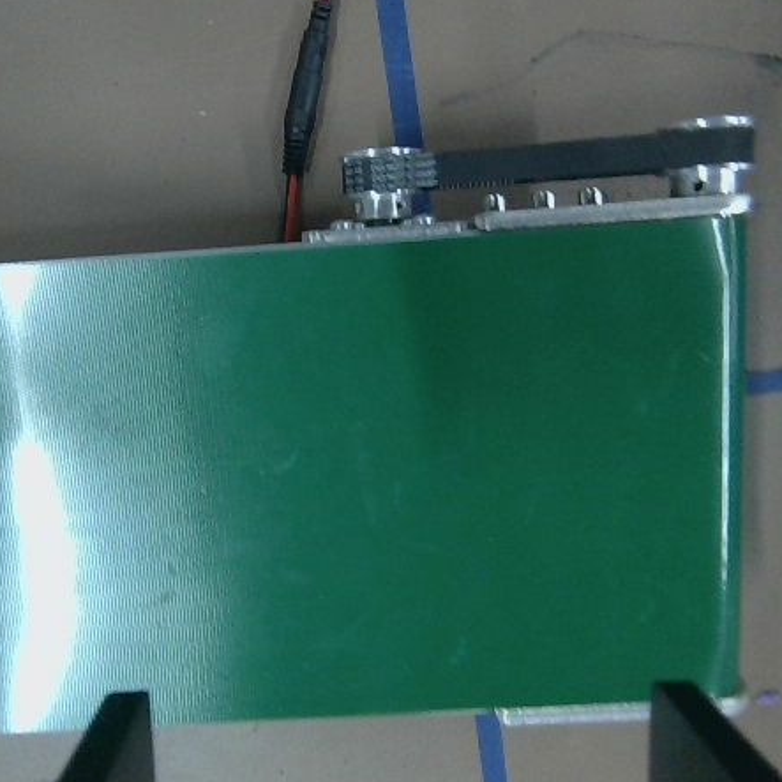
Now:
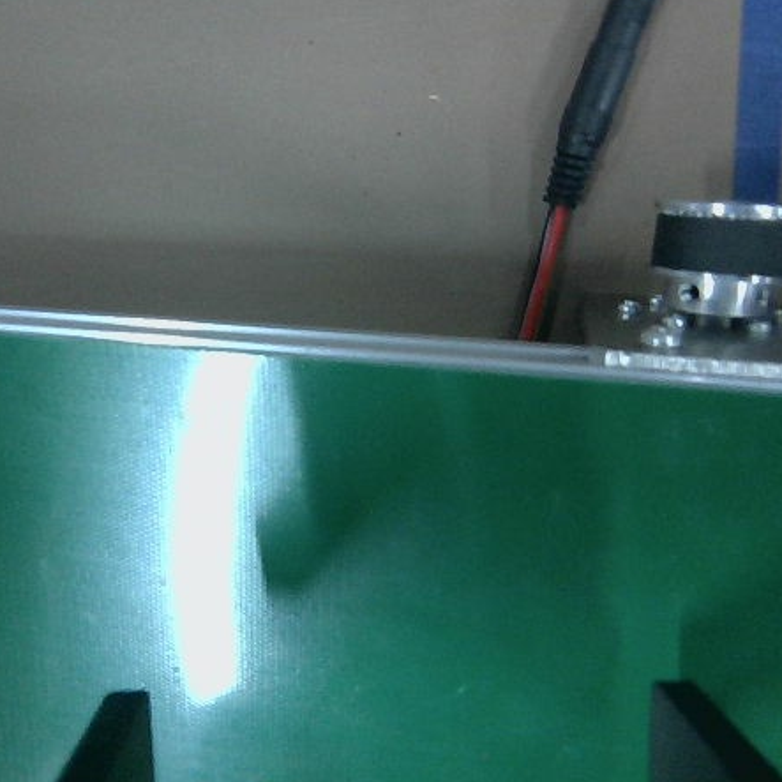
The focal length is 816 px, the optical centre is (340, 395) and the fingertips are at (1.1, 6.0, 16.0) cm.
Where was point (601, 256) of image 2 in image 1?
[324, 204]
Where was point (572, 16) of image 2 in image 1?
[281, 56]
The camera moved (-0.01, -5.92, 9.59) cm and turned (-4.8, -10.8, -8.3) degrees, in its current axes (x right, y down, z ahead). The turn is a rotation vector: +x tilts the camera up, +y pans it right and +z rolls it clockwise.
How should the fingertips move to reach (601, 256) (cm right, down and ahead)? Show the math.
In image 1: (324, 204)
Lens distortion: small
Corrected for the turn = (324, 204) rotated by (4.8, 10.8, 8.3) degrees = (514, 137)
Shift in y = 137 - 256 = -119 px
Pixels from centre = 137 - 395 = -258 px
Depth = (focal length * move down - pixels from centre * move ahead) / shift = (816 * (-5.92) - (-258) * 9.59) / (-119) = (-4830.72 - (-2474.22)) / (-119) = -2356.5 / (-119) = 19.8 cm
Right of the camera = (x - centre x) * depth / focal length = (601 - 340) * 19.8 / 816 = 6.3 cm
Down from the camera = (y - centre y) * depth / focal length = (256 - 395) * 19.8 / 816 = -3.4 cm
Offset = (right, down, depth) - fingertips = (6.3, -3.4, 19.8) - (1.1, 6.0, 16.0) = (5.2, -9.4, 3.8) cm
Between the fingers? no
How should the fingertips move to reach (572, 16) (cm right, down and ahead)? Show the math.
In image 1: (281, 56)
Lens distortion: small
Corrected for the turn = (281, 56) rotated by (4.8, 10.8, 8.3) degrees = (493, -25)
Shift in x = 493 - 572 = -79 px
Pixels from centre = 493 - 340 = 153 px
Depth = (focal length * move right - pixels from centre * move ahead) / shift = (816 * (-0.01) - 153 * 9.59) / (-79) = (-8.16 - 1467.27) / (-79) = -1475.43 / (-79) = 18.7 cm
Right of the camera = (x - centre x) * depth / focal length = (572 - 340) * 18.7 / 816 = 5.3 cm
Down from the camera = (y - centre y) * depth / focal length = (16 - 395) * 18.7 / 816 = -8.7 cm
Offset = (right, down, depth) - fingertips = (5.3, -8.7, 18.7) - (1.1, 6.0, 16.0) = (4.2, -14.7, 2.7) cm
Between the fingers? no
